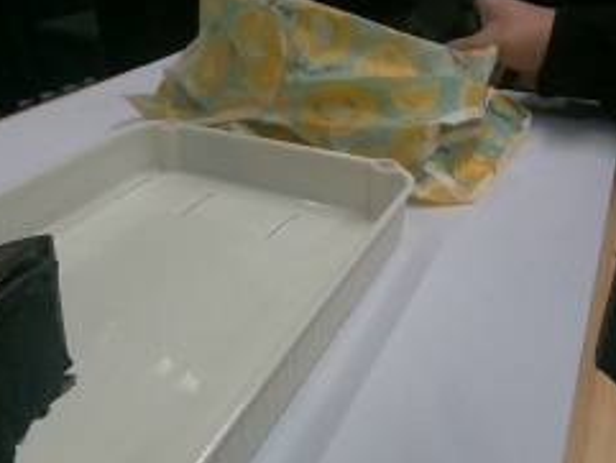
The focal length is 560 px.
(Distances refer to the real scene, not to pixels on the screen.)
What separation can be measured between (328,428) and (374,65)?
23.7 cm

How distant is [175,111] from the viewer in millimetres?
410

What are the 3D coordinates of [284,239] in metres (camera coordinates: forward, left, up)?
(0.326, 0.014, -0.005)

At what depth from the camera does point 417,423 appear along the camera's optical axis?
21.9cm

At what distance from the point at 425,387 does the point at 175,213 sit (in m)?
0.20

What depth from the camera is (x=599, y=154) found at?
1.436 ft

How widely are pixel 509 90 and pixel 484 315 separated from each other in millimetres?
358

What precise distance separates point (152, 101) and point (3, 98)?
182.5 cm

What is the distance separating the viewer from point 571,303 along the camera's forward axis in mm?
283

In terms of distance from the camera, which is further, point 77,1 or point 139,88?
point 77,1

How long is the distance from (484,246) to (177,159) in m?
0.22

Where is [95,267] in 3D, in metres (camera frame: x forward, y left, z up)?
(0.303, 0.118, -0.020)

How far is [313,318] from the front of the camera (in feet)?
0.73

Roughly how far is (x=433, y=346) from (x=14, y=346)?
208mm

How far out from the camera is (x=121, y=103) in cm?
54.2

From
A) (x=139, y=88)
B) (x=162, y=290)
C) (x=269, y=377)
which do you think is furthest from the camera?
(x=139, y=88)

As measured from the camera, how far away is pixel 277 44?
0.35 metres

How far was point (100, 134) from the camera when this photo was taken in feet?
1.55

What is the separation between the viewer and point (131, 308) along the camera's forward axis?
27.3 centimetres

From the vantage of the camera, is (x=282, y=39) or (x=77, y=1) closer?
(x=282, y=39)

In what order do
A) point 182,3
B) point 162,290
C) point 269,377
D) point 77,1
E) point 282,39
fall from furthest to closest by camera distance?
1. point 77,1
2. point 182,3
3. point 282,39
4. point 162,290
5. point 269,377

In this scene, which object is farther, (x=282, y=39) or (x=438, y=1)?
(x=438, y=1)

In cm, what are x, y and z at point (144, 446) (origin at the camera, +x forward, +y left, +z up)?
(20.6, 6.2, -8.1)
